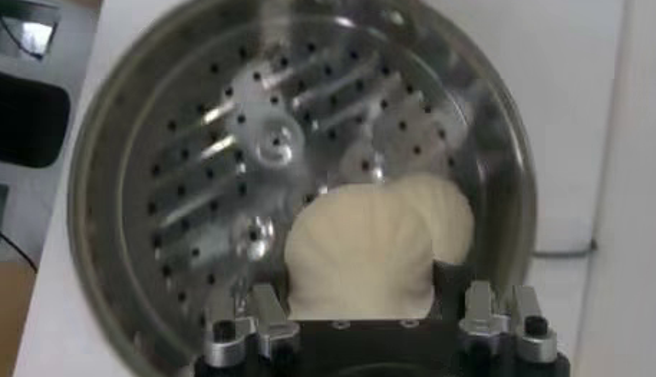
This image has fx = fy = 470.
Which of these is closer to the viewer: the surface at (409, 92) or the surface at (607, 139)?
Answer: The surface at (409, 92).
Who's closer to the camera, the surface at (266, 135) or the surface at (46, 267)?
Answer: The surface at (266, 135).
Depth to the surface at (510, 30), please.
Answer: Roughly 53.5 centimetres.
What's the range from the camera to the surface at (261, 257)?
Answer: Roughly 36.4 centimetres.
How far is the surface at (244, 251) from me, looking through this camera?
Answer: Roughly 36.3 centimetres.
